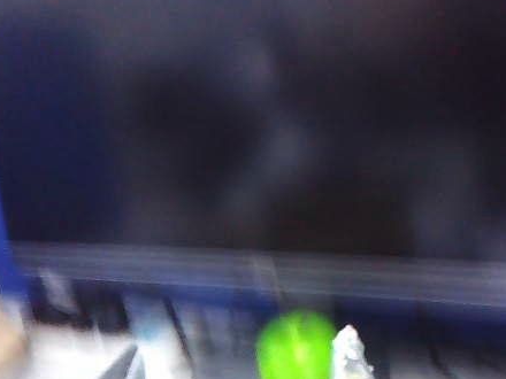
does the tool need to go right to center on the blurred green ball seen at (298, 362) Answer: yes
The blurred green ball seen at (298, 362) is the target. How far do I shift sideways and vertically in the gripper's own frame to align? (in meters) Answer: right: 0.015 m and down: 0.320 m
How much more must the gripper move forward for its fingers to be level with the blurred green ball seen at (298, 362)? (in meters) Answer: approximately 0.230 m
